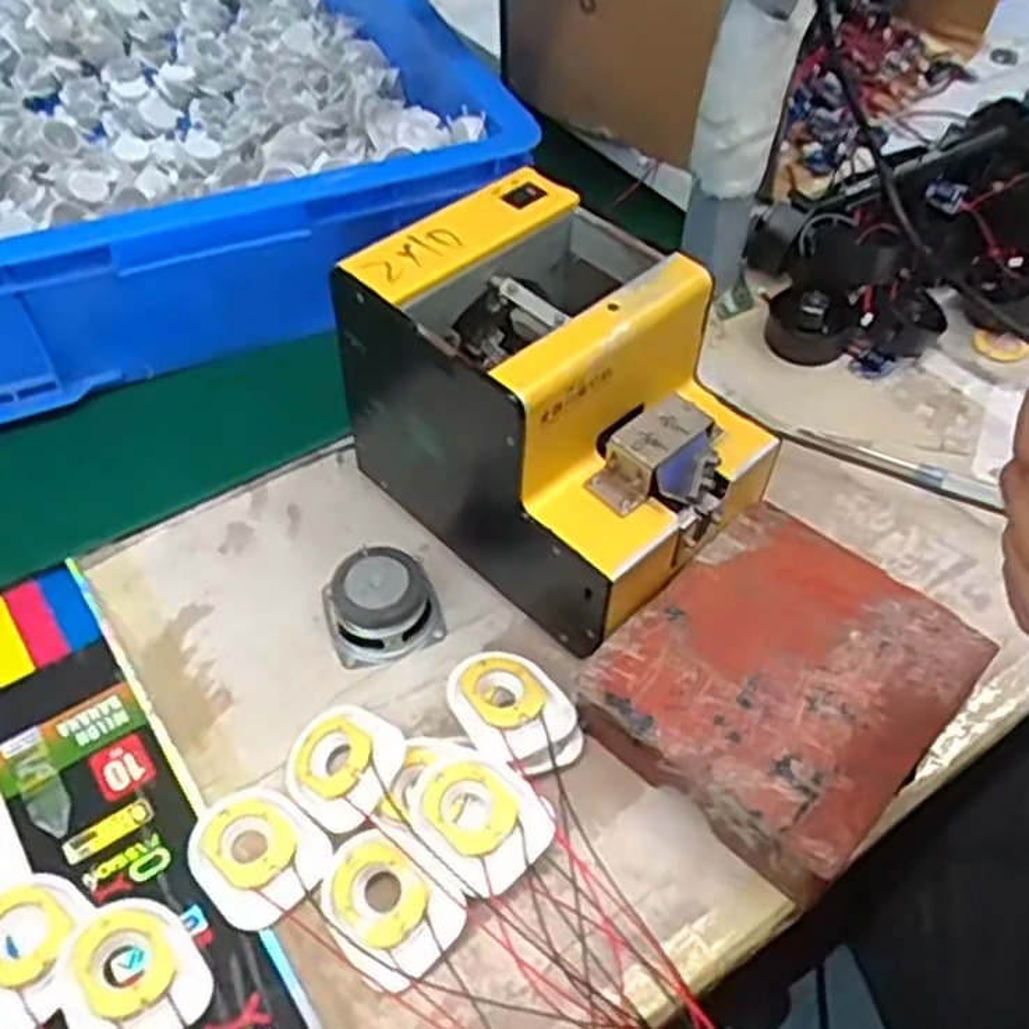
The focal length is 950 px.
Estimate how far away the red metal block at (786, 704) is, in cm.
43.6
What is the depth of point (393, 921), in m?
0.373
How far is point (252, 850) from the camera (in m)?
0.400
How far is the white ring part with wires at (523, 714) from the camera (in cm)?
43.7
